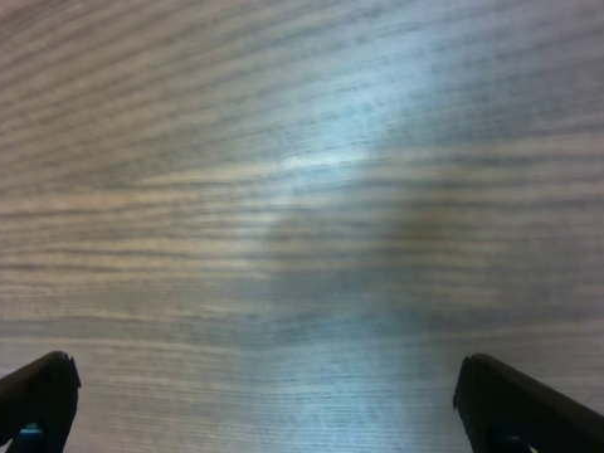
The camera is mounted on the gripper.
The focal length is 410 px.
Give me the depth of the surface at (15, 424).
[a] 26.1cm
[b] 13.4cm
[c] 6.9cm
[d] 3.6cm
c
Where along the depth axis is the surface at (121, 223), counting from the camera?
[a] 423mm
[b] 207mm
b
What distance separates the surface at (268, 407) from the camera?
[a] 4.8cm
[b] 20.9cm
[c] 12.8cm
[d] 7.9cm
b
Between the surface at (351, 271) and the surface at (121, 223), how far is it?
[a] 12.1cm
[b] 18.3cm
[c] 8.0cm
a
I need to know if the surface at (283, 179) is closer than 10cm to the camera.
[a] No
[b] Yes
a
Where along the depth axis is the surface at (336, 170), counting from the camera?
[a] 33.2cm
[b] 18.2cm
b
